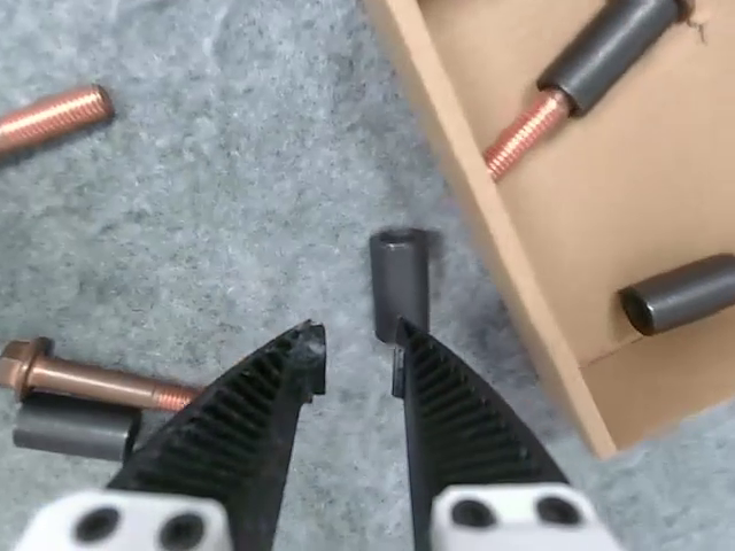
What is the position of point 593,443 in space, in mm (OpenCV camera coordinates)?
(69, 53, 157)

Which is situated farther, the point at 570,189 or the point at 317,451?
the point at 317,451

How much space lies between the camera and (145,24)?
145mm

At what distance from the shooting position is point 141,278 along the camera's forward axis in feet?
0.550

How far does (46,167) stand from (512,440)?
0.147 meters

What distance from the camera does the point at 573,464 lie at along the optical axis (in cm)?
21.2

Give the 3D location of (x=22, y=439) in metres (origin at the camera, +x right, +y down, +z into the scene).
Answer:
(-0.107, 0.055, 0.164)

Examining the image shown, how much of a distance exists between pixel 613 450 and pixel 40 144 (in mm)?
191

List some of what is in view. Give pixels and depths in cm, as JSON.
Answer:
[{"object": "dark sleeve", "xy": [588, 78], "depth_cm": 14.9}, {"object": "loose black sleeve", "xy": [399, 281], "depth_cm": 16.5}, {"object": "box wall", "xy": [505, 230], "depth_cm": 13.0}]

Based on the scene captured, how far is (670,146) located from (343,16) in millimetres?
114

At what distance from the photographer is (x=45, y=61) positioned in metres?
0.145

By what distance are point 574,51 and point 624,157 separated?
4.3 centimetres

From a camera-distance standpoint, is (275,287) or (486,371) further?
(486,371)

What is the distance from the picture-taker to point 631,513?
0.736 feet

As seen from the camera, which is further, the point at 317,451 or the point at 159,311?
the point at 317,451

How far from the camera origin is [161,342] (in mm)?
175

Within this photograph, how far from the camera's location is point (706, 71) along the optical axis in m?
0.166

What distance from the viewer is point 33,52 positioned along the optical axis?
0.144 meters
